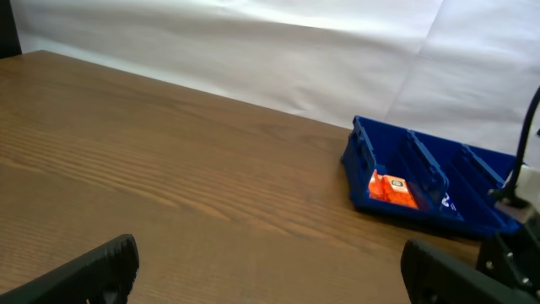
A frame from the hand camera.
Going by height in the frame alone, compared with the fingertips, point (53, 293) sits lower.
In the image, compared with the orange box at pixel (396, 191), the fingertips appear lower.
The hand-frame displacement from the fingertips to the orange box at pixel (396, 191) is 17 cm right, 15 cm down and 26 cm forward.
